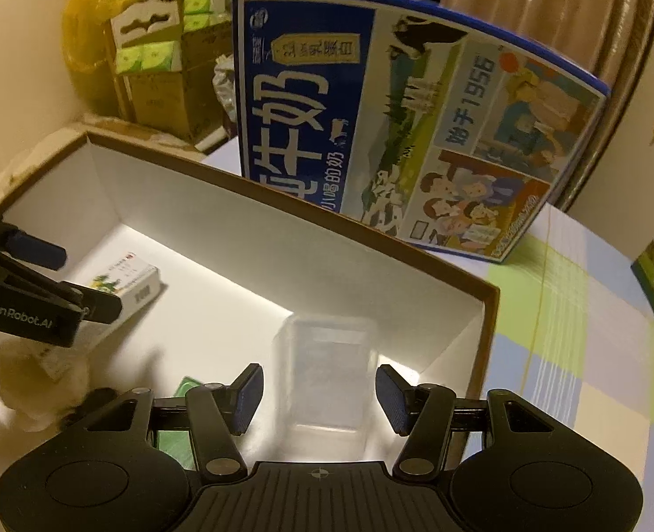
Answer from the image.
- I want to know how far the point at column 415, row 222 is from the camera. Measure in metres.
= 0.288
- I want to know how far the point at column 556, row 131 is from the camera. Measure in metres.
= 0.192
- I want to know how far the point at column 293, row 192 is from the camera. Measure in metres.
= 0.277
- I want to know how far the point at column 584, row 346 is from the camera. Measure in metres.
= 0.263
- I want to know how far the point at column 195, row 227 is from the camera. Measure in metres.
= 0.232
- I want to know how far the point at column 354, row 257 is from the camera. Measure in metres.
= 0.180
